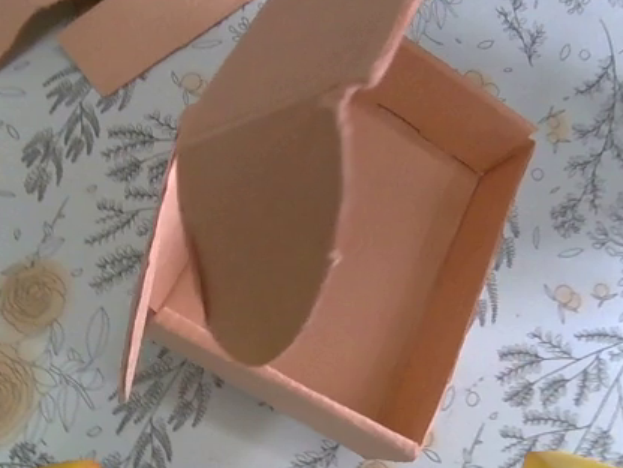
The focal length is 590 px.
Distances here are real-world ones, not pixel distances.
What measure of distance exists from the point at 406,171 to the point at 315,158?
211 mm

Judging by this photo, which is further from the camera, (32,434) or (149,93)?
(149,93)

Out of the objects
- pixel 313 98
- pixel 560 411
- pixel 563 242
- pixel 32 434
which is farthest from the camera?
pixel 563 242

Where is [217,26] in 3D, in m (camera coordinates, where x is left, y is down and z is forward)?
(0.046, -0.101, 0.289)

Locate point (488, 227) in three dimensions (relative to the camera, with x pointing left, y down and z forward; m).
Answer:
(-0.074, -0.003, 0.244)

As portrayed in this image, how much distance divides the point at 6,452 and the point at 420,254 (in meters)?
0.19

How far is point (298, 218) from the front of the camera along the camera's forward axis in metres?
0.07

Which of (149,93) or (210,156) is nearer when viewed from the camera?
(210,156)

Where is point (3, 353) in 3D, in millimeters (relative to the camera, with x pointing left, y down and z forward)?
(124, 48, 228)

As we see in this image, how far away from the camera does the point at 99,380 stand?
0.23 m

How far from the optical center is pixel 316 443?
238 mm

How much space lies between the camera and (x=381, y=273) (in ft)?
0.83

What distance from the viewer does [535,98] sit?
1.011 feet

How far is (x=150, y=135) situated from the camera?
0.875 ft

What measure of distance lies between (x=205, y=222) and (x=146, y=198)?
0.611ft

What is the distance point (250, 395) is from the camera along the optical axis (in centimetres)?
24.0

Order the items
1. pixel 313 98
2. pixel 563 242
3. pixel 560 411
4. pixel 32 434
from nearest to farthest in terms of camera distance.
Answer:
1. pixel 313 98
2. pixel 32 434
3. pixel 560 411
4. pixel 563 242

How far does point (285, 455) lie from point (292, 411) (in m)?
0.04

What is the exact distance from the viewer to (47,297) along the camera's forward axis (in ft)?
0.78

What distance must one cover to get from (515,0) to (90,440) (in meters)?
0.30

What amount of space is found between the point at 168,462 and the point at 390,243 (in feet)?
0.43

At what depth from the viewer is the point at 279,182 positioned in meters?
0.07

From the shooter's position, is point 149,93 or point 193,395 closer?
point 193,395
